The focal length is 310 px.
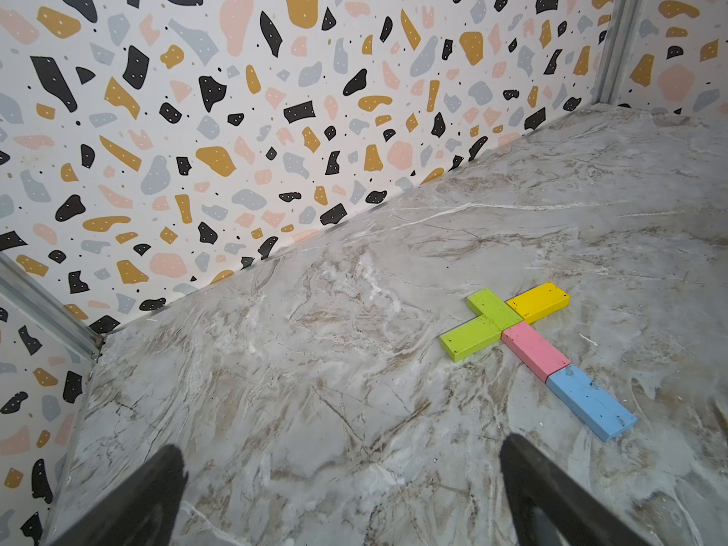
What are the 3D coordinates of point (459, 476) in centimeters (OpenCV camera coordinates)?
(8.2, 16.8, 27.3)

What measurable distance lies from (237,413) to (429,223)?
40.6 centimetres

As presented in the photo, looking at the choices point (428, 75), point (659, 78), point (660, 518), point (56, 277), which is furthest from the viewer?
point (659, 78)

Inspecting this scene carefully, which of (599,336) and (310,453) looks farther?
(599,336)

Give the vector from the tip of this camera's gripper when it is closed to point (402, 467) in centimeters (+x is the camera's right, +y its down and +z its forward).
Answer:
(4.5, 11.6, 19.1)

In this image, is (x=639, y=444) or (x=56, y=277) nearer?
(x=639, y=444)

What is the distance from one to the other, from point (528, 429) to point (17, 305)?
0.697 m

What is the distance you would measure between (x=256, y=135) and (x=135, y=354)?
1.262ft

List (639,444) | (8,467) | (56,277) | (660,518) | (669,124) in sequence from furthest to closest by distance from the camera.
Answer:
(669,124), (56,277), (8,467), (639,444), (660,518)

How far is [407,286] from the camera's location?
0.448 m

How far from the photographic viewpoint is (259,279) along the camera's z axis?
20.88 inches

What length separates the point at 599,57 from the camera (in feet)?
2.325

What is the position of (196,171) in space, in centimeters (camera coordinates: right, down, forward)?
(-26.9, -15.1, 46.6)

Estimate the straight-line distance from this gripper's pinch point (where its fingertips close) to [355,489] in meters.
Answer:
0.227

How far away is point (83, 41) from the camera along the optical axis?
0.339 m

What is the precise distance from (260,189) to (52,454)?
479 millimetres

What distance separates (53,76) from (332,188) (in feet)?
1.342

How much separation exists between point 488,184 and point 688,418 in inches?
16.19

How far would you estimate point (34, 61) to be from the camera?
1.072 feet

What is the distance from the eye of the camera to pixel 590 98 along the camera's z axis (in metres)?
0.754

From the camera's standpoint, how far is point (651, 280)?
389mm

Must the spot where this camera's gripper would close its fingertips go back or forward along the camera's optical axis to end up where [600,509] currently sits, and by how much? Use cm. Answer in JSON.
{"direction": "back", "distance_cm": 2.5}

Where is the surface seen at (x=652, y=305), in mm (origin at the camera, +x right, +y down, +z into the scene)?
(310, 33, 367)

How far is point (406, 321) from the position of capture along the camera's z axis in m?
0.404

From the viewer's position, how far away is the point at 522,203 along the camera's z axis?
537 millimetres

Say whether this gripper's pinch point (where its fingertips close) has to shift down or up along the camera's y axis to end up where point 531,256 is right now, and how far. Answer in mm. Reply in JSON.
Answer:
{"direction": "up", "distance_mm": 74}

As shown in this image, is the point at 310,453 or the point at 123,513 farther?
the point at 310,453
